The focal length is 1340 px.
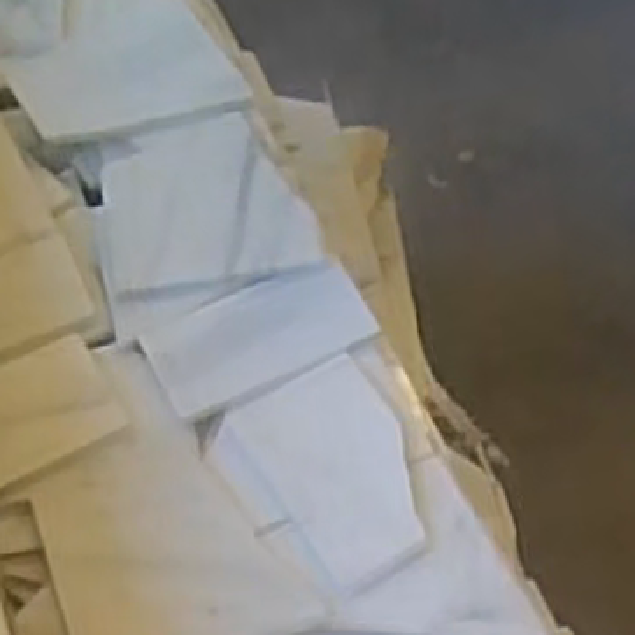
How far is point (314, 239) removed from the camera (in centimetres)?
90.1

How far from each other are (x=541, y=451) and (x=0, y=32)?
782 mm

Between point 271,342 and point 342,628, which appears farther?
point 271,342

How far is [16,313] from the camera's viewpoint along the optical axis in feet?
2.872

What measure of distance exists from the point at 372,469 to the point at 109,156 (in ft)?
0.995

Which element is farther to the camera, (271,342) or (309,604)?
(271,342)

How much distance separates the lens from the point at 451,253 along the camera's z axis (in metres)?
1.645

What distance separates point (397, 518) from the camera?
791mm

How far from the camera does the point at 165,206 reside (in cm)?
91.9

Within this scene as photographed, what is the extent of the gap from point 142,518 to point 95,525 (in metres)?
0.029

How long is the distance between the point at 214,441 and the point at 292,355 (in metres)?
0.075

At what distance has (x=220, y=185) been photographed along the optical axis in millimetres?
921

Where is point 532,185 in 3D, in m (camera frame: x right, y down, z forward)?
(0.271, -0.165, 1.717)

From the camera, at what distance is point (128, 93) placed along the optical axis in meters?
0.978

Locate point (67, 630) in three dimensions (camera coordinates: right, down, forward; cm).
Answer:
(-14.5, 18.1, 76.3)

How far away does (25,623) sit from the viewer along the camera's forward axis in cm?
77.1

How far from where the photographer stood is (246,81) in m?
0.972

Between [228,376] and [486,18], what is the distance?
52.38 inches

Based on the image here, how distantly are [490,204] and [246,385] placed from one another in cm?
90.3

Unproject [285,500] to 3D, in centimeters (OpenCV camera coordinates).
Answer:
(-2.0, 11.1, 80.3)
